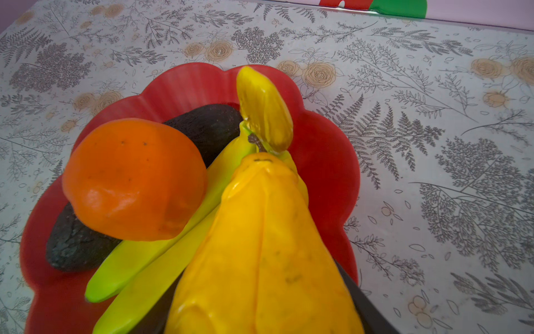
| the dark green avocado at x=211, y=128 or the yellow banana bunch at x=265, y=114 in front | the yellow banana bunch |
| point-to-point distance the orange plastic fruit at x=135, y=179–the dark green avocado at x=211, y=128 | 8cm |
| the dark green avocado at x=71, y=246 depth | 13cm |
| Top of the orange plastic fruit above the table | 10cm |
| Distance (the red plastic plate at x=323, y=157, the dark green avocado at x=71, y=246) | 19cm |
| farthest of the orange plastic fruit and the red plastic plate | the red plastic plate |
